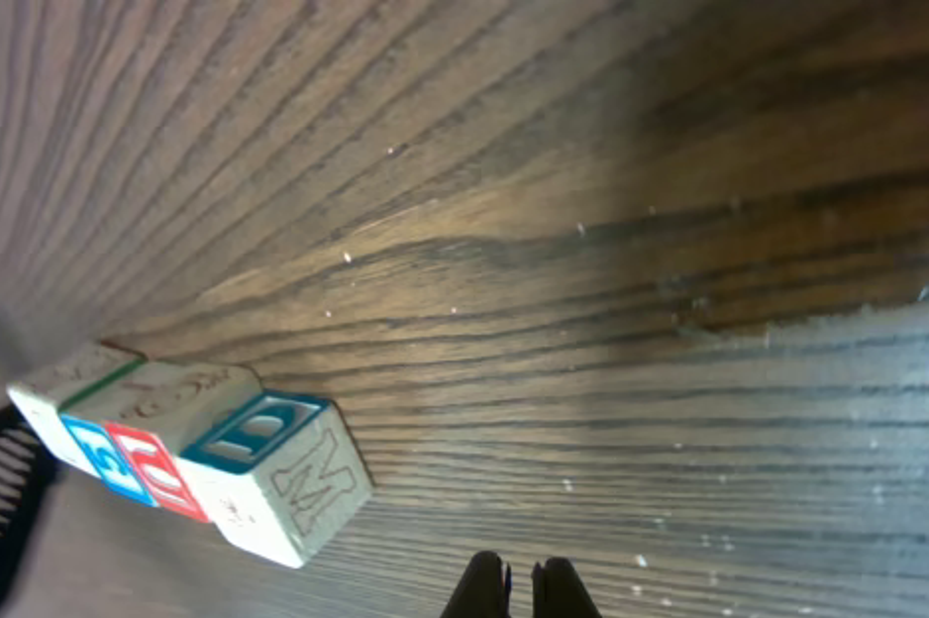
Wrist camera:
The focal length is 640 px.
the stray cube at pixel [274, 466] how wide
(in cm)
About 4.0 centimetres.
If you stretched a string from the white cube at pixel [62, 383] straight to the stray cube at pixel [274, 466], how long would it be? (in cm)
~10.1 centimetres
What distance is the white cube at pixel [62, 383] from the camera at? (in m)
I'd estimate 0.198 metres.
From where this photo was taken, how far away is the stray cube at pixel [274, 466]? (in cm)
Around 14.8 centimetres.
